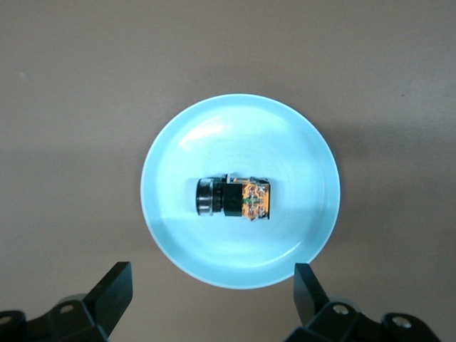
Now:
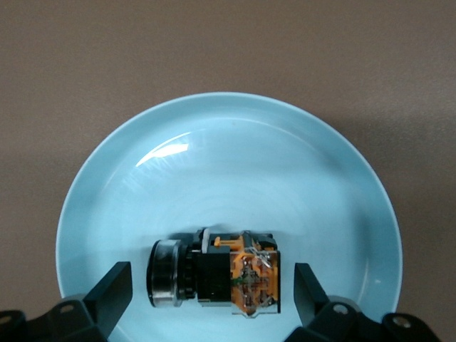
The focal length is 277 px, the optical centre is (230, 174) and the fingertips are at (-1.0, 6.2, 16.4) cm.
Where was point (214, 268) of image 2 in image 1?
[233, 192]
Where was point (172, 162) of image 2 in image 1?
[209, 134]
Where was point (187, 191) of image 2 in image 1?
[218, 151]
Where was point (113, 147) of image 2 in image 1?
[174, 126]
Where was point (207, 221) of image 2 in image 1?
[229, 169]
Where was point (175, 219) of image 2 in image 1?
[210, 168]
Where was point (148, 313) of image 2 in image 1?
[194, 220]
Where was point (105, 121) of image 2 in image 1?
[169, 108]
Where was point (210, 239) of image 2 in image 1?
[231, 179]
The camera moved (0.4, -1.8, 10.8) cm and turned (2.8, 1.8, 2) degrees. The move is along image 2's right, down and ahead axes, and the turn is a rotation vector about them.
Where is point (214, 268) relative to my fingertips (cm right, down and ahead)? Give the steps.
In image 1: (233, 192)
Lens distortion: small
Without the rotation = (233, 192) rotated by (-2.8, -1.8, -2) degrees = (225, 206)
Disparity in y = 206 − 268 = -62 px
Pixels from centre = 206 − 174 = 32 px
Depth = (focal length × move down − pixels from centre × move ahead) ÷ disparity = (277 × (-1.8) − 32 × 10.8) ÷ (-62) = (-498.6 − 345.6) ÷ (-62) = -844.2 ÷ (-62) = 13.6 cm
Right of the camera = (x − centre x) × depth ÷ focal length = (214 − 230) × 13.6 ÷ 277 = -0.8 cm
Down from the camera = (y − centre y) × depth ÷ focal length = (268 − 174) × 13.6 ÷ 277 = 4.6 cm
From the fingertips = (right, down, depth) − fingertips = (-0.8, 4.6, 13.6) − (-1.0, 6.2, 16.4) = (0.2, -1.6, -2.8) cm
Is that point where the fingertips would close? maybe
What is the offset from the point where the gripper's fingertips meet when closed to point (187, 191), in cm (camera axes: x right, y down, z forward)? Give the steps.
In image 1: (218, 151)
Lens distortion: small
Without the rotation = (218, 151) rotated by (-2.8, -1.8, -2) degrees = (209, 165)
Disparity in y = 165 − 191 = -26 px
Pixels from centre = 165 − 174 = -9 px
Depth = (focal length × move down − pixels from centre × move ahead) ÷ disparity = (277 × (-1.8) − (-9) × 10.8) ÷ (-26) = (-498.6 − (-97.2)) ÷ (-26) = -401.4 ÷ (-26) = 15.4 cm
Right of the camera = (x − centre x) × depth ÷ focal length = (187 − 230) × 15.4 ÷ 277 = -2.4 cm
Down from the camera = (y − centre y) × depth ÷ focal length = (191 − 174) × 15.4 ÷ 277 = 0.9 cm
From the fingertips = (right, down, depth) − fingertips = (-2.4, 0.9, 15.4) − (-1.0, 6.2, 16.4) = (-1.4, -5.3, -1.0) cm
Is that point where the fingertips would close? no
